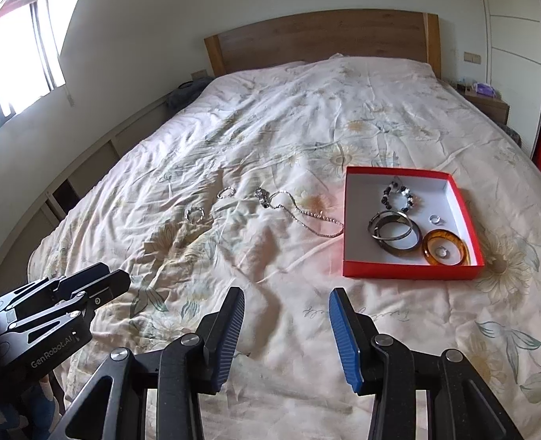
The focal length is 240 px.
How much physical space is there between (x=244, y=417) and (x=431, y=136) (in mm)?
713

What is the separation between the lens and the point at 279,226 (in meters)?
0.414

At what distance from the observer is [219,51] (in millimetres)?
1687

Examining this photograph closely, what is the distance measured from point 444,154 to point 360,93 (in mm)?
618

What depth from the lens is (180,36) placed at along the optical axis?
63.93 inches

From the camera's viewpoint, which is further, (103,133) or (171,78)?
(171,78)

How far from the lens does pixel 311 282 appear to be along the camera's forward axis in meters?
0.323

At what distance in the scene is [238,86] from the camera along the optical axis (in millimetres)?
1407

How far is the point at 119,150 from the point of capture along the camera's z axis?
153.1 cm

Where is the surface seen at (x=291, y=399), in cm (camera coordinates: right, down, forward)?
(1.9, 19.2, 21.0)

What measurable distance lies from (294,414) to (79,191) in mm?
1723

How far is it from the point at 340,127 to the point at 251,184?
0.330 metres

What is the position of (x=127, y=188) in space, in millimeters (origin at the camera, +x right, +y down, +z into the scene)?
(-453, -103, 672)

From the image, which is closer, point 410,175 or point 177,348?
point 177,348

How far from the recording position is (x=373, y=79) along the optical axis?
1.075 m

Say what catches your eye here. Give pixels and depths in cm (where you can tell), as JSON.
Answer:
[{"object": "black-and-white beaded bracelet", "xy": [397, 195]}, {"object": "bed", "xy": [320, 128], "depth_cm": 67.1}, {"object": "amber bangle", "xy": [447, 253]}, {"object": "tiny ring", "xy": [435, 219]}]

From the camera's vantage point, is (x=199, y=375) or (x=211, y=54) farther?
(x=211, y=54)

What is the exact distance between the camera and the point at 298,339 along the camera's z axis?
0.874 feet
